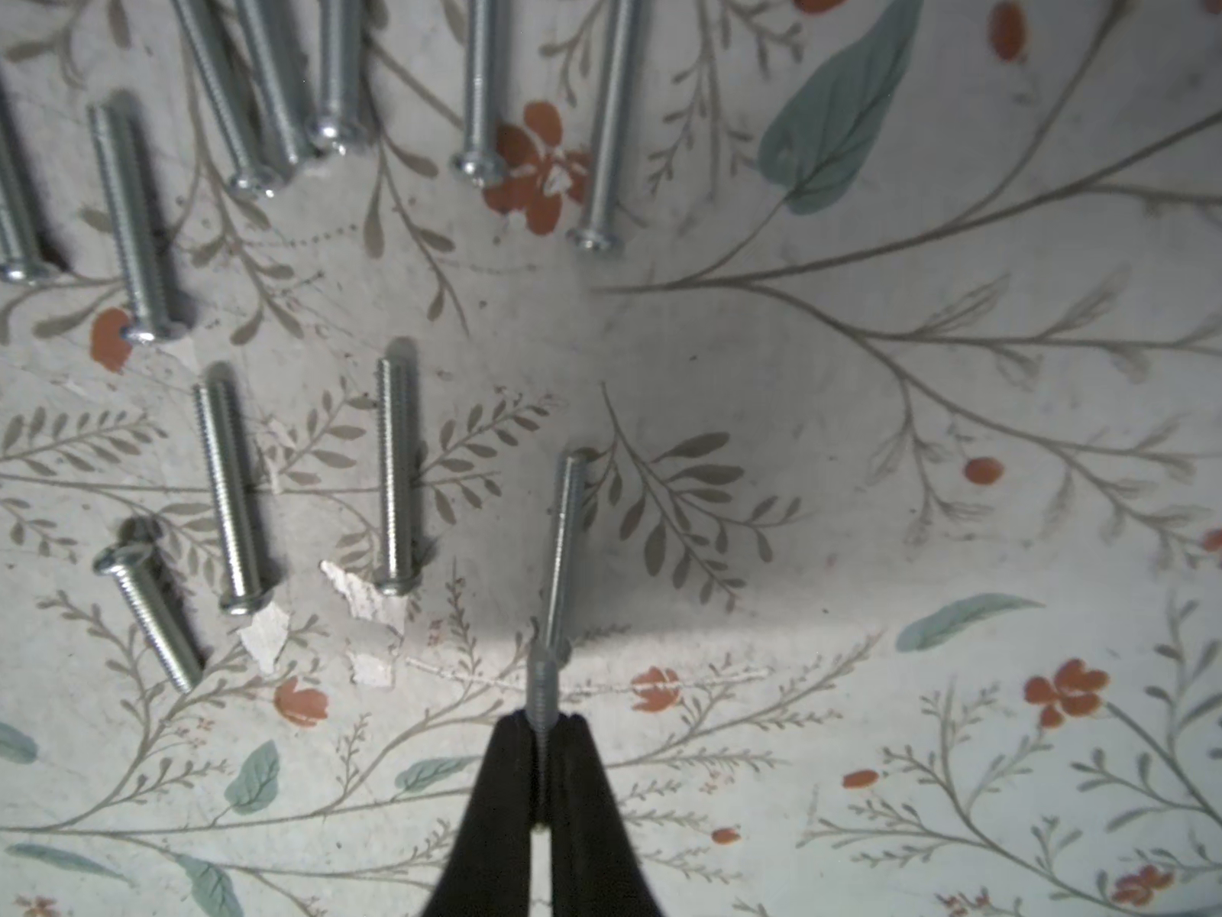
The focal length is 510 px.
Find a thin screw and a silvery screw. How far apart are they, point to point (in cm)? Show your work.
Thin screw: at (124, 562), depth ~ 9.9 cm
Silvery screw: at (257, 183), depth ~ 8.2 cm
Gap in the image plane ~ 7.0 cm
Depth gap = 9.9 - 8.2 = 1.7 cm
Total distance = sqrt(gap in the image plane**2 + depth gap**2) = sqrt(7.0**2 + 1.7**2) = 7.2 cm
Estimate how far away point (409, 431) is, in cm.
10.0
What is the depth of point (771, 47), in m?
0.08
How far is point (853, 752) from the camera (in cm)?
12.8
